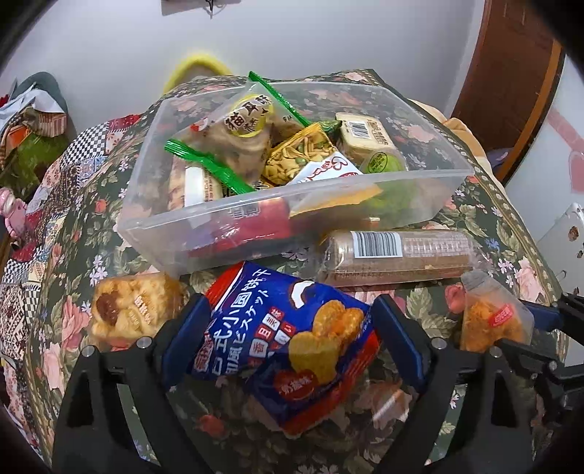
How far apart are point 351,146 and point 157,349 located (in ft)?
0.660

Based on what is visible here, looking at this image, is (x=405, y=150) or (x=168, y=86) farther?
(x=168, y=86)

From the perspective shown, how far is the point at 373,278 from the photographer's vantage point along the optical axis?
0.404ft

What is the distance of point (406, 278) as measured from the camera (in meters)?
0.123

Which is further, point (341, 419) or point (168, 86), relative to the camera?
point (168, 86)

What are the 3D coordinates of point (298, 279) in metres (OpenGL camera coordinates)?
(0.003, -0.023, -0.116)

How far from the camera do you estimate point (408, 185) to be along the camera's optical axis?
12.6 cm

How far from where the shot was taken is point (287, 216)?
12.3 centimetres

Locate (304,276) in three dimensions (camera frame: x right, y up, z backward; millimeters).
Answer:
(8, -28, -151)

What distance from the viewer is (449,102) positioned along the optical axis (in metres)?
1.434

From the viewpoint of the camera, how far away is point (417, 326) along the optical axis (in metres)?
0.077

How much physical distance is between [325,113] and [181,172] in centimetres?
17.4

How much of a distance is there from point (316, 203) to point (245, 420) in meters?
0.129

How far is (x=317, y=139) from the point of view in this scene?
0.163m

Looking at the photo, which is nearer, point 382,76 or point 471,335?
point 471,335

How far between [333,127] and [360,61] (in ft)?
4.718

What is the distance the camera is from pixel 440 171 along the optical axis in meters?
0.127
